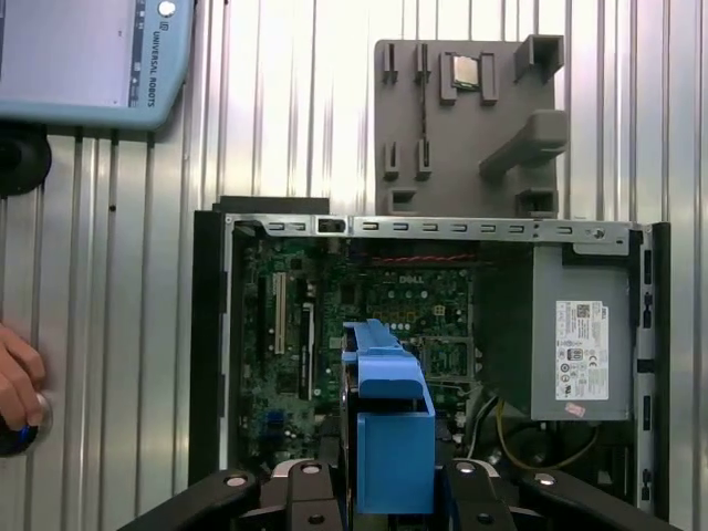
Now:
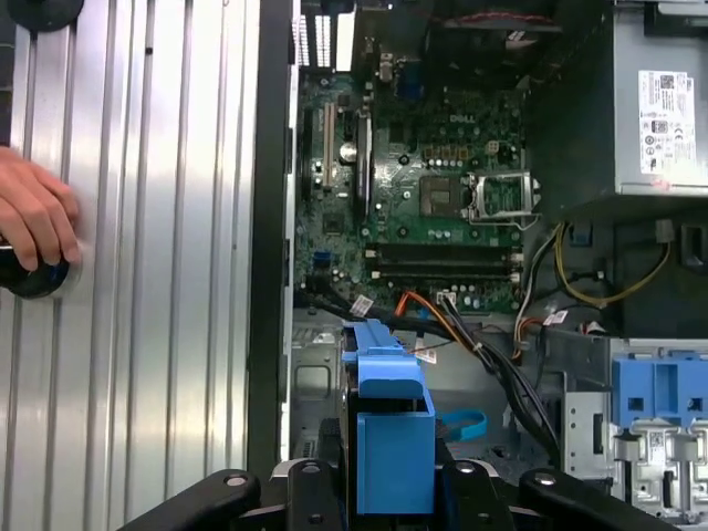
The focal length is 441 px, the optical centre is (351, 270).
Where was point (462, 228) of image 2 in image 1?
hidden
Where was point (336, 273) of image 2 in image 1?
[289, 433]
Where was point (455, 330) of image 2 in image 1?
hidden
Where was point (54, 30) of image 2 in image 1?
[23, 193]
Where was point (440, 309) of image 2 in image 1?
hidden
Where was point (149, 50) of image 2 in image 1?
[113, 207]
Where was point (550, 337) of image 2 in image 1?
hidden
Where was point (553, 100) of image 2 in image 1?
[492, 281]
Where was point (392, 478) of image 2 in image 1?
moved
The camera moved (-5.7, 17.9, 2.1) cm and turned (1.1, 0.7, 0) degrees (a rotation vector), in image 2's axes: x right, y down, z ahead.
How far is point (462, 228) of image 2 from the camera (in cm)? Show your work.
Match in image 1: hidden, so can't triangulate
Depth by eye ≈ 45.4 cm
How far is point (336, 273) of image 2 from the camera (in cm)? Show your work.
Match in image 1: (289, 433)
Lens distortion: small
With the camera's turn undone = (289, 433) rotated by (-1.1, -0.7, 0) degrees = (283, 443)
Parallax in y = 443 - 273 = 170 px
Pixels from centre = 443 - 270 = 173 px
Depth = (focal length × move down - pixels from centre × move ahead) / parallax = (441 × 17.9 - 173 × 2.1) / 170 = (7893.9 - 363.3) / 170 = 7530.6 / 170 = 44.3 cm
